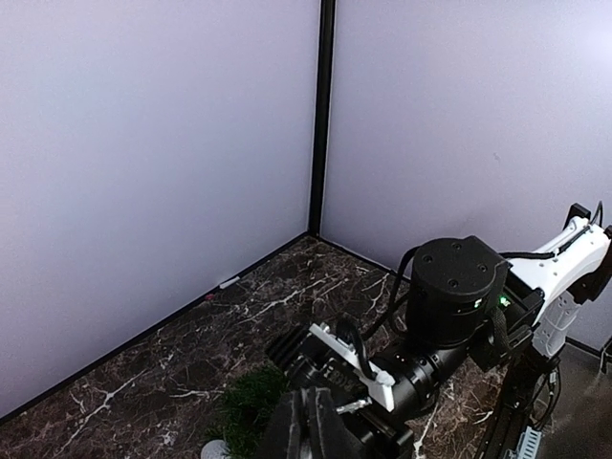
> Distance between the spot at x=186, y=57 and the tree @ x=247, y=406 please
601 mm
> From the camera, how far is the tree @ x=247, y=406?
315 mm
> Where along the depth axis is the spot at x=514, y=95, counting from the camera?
571 mm
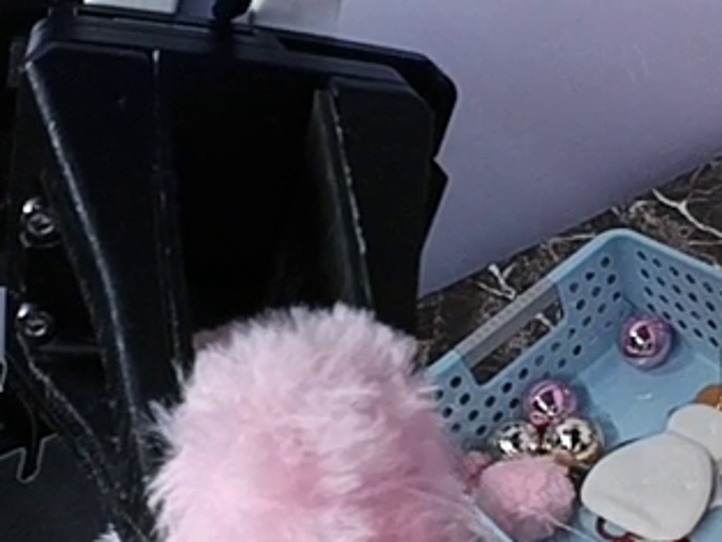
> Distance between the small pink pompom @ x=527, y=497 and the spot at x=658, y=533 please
79 mm
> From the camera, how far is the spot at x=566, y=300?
512 mm
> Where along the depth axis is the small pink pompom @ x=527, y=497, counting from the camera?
435 mm
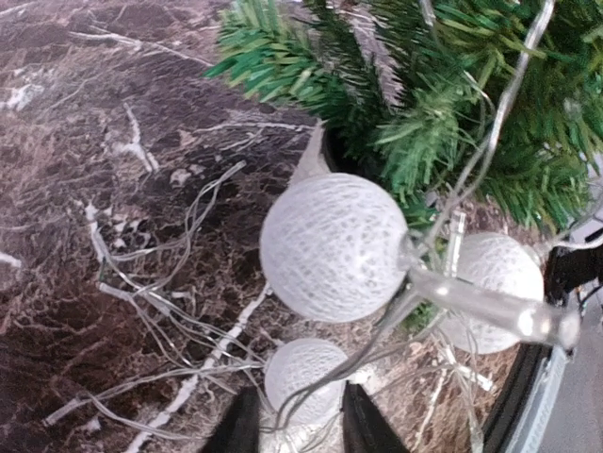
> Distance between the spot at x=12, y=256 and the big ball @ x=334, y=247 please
188 mm
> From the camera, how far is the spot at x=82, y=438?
123 mm
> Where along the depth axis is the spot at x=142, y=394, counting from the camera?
149 mm
